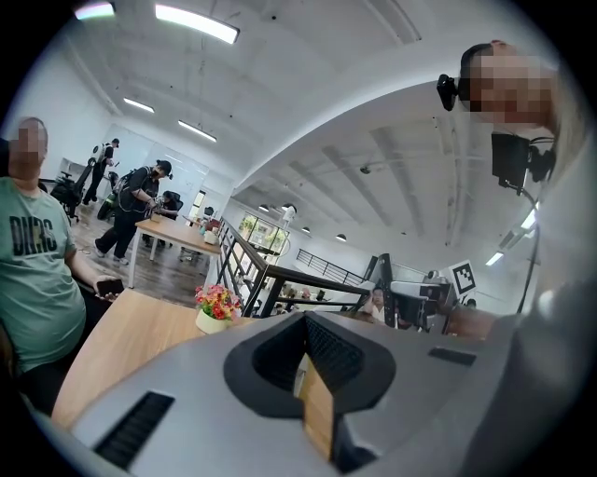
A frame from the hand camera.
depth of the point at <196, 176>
It's 370.5 cm away.

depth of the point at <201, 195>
It's 407.9 cm away.

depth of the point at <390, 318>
It's 24.9 cm away.

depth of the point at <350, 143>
It's 252.6 cm away.

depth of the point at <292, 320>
It's 9.3 cm away.

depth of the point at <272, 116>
It's 257.3 cm away.

